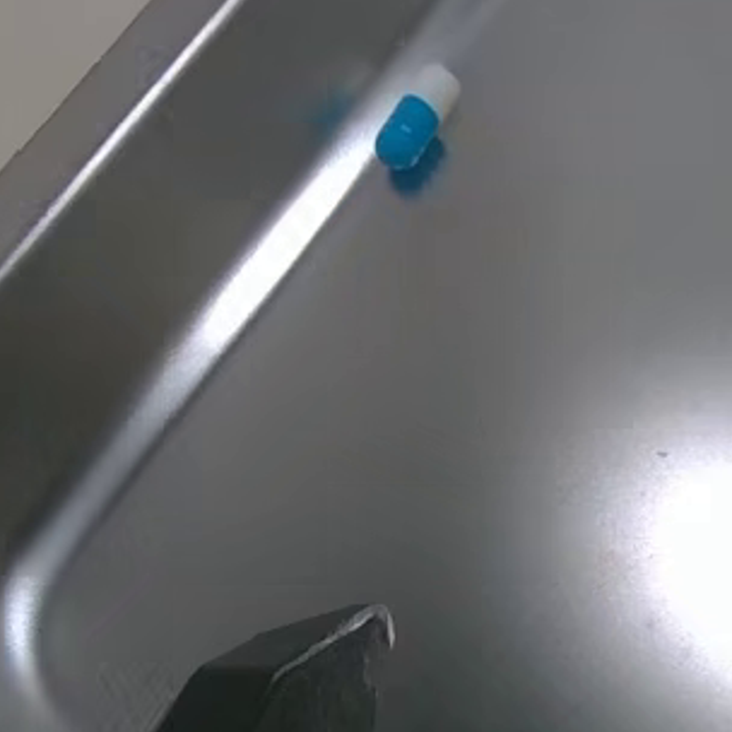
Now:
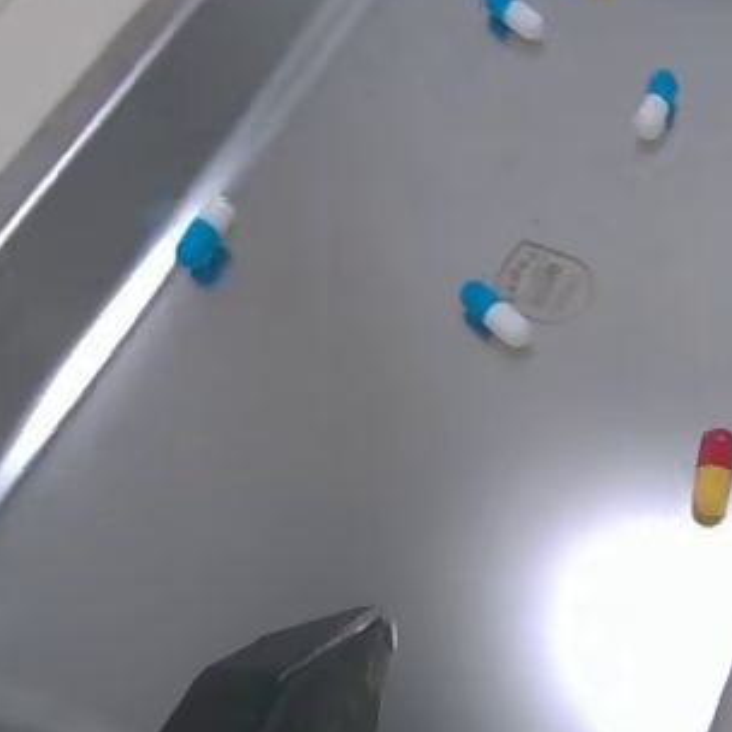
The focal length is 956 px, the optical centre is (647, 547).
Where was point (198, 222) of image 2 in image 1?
[410, 102]
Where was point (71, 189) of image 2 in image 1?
[245, 39]
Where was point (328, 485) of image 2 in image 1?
[568, 515]
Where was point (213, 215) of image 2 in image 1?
[430, 92]
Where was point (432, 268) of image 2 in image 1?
[728, 207]
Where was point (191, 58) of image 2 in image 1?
out of view
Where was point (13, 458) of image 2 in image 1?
[139, 422]
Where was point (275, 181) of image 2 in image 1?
[513, 53]
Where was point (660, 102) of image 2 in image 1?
out of view
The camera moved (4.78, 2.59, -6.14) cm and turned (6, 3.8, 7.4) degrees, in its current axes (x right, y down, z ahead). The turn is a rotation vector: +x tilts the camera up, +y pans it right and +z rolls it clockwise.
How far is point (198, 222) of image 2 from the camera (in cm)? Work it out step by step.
In image 1: (410, 102)
Lens distortion: too large to triangulate
Depth ≈ 22.4 cm
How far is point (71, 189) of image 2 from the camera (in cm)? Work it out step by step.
In image 1: (245, 39)
Lens distortion: too large to triangulate
Depth ≈ 20.7 cm
